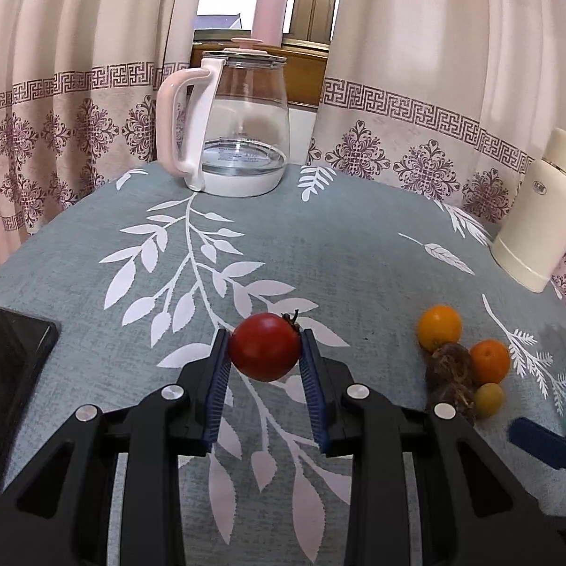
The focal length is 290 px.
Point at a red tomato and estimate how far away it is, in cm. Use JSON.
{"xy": [264, 353], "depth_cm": 10.8}
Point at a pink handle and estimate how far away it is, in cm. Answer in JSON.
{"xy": [169, 120], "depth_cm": 27.0}
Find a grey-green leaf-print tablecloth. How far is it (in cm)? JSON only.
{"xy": [312, 250], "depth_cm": 28.1}
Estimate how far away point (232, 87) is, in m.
0.299
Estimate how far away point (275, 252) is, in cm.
26.9
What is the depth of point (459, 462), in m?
0.044
